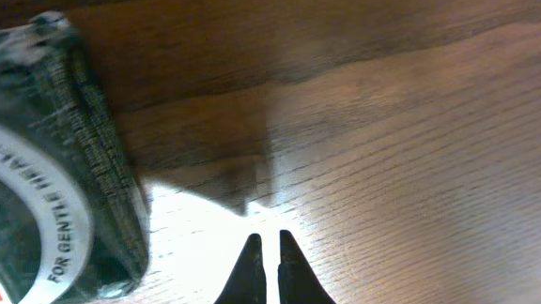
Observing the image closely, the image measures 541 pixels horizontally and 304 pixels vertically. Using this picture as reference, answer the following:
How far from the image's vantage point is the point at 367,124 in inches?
3.89

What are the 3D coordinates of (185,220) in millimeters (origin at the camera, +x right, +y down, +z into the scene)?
(-27, 22, 98)

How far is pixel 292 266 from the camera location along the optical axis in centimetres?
7.0

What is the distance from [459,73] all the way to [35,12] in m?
0.116

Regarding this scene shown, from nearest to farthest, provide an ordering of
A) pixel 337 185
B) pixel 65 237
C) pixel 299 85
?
pixel 65 237
pixel 299 85
pixel 337 185

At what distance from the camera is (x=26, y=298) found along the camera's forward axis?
2.65 inches

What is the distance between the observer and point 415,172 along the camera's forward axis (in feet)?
0.380

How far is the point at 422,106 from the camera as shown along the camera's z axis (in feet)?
0.332

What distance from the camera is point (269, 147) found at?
0.305ft

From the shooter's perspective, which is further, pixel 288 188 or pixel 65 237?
pixel 288 188

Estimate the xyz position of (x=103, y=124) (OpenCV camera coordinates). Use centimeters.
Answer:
(-3.9, -0.6, 6.9)

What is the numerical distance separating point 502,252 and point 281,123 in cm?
15.6

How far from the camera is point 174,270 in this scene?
0.354ft

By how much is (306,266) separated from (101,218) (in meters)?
0.049

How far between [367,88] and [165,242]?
8.1 cm

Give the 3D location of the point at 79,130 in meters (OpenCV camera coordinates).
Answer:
(-0.041, -0.005, 0.063)

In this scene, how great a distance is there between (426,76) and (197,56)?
0.230ft

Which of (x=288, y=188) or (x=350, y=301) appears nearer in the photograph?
(x=288, y=188)

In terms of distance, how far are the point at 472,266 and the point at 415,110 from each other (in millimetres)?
115

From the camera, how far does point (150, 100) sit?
76 millimetres

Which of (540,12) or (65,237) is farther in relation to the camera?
(540,12)

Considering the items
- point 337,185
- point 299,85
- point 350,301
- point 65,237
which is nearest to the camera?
point 65,237

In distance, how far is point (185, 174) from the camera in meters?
0.090
